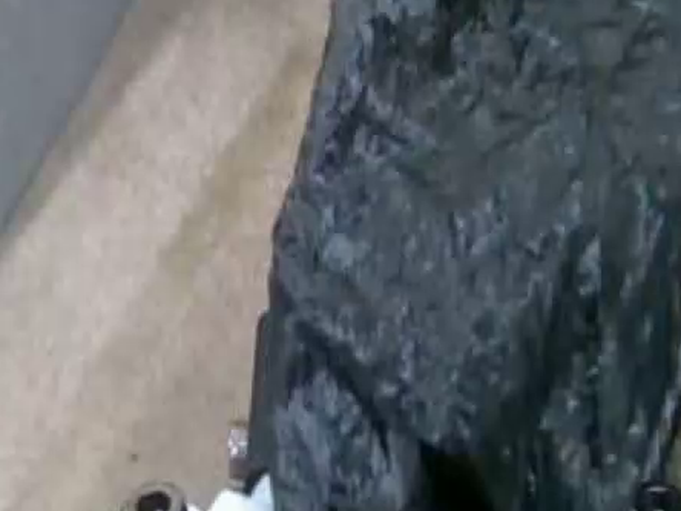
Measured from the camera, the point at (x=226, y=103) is 71 cm away.
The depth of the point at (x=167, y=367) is 58 cm.
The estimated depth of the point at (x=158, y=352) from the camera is 58 cm.
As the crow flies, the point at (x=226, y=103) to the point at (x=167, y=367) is 22 cm.
